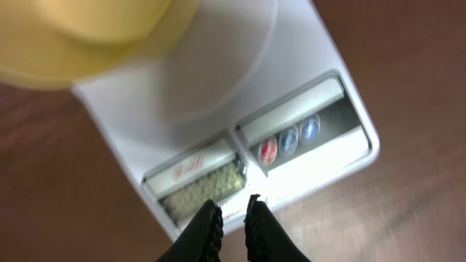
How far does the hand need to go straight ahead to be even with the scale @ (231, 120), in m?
0.063 metres.
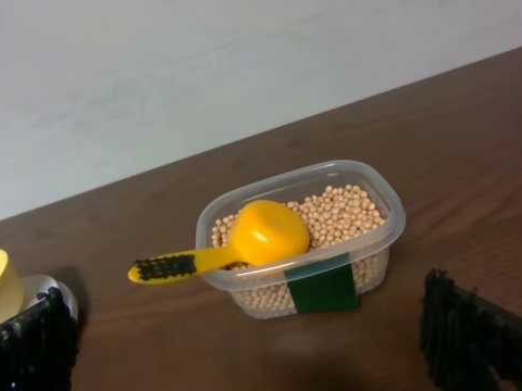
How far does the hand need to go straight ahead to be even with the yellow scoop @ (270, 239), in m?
0.158 metres.
